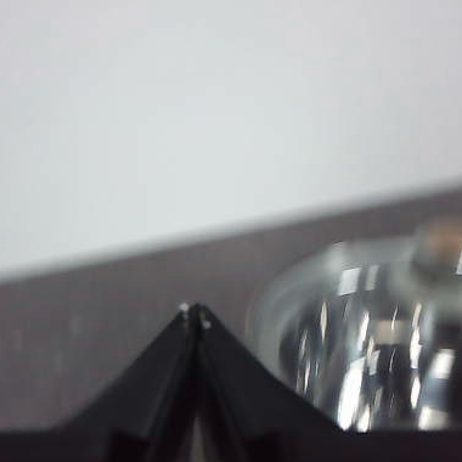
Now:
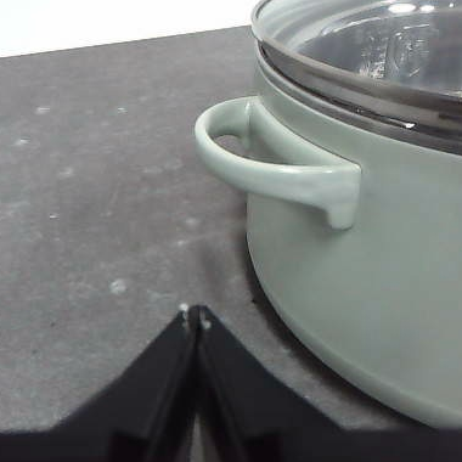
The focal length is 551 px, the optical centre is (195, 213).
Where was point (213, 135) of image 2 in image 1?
hidden
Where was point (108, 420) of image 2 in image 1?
on the gripper
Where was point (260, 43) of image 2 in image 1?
hidden
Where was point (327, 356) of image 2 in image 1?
out of view
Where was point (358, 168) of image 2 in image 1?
out of view
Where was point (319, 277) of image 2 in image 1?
out of view
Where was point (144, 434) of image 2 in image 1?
on the gripper
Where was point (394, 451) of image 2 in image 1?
on the gripper
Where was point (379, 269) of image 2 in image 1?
out of view
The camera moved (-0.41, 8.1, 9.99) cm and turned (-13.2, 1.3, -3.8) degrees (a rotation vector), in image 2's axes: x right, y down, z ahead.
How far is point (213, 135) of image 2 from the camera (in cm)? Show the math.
In image 1: hidden, so can't triangulate
Depth ≈ 22.6 cm
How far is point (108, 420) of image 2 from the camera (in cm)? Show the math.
In image 1: it moves with the camera, so can't triangulate
Depth ≈ 8.2 cm
